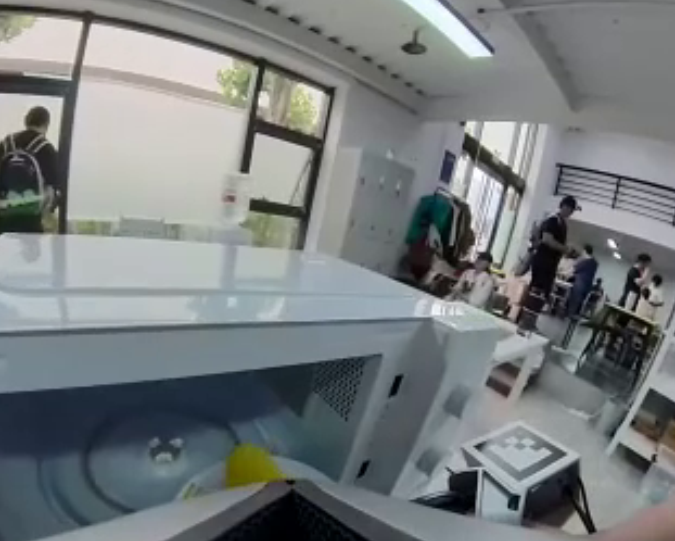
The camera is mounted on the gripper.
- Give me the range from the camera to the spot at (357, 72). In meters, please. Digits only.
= 3.48
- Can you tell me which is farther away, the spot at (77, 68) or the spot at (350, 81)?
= spot at (350, 81)
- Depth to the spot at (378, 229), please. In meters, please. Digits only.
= 3.91
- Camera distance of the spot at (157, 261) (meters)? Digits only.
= 0.26
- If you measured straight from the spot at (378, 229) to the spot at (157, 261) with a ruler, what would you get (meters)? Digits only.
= 3.74
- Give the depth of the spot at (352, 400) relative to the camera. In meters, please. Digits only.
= 0.29
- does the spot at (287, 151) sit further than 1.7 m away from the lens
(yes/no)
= yes
